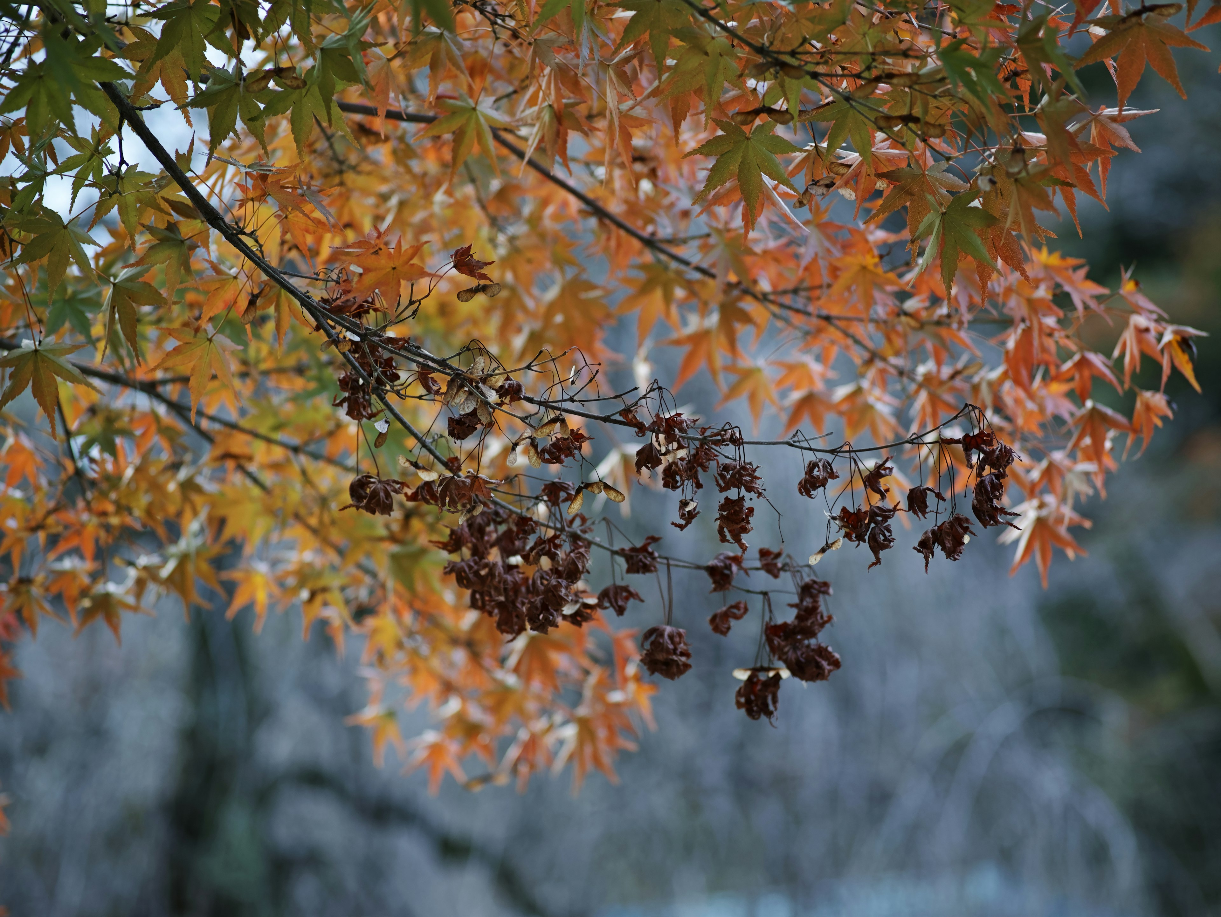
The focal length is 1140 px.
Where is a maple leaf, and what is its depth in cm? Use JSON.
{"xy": [1141, 46], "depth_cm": 49.5}
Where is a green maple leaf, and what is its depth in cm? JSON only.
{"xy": [744, 161], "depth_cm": 51.0}
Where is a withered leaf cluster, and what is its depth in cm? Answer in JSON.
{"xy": [514, 575], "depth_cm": 51.0}
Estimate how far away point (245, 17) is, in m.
0.492
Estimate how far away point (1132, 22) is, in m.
0.489
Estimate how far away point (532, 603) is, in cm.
48.8
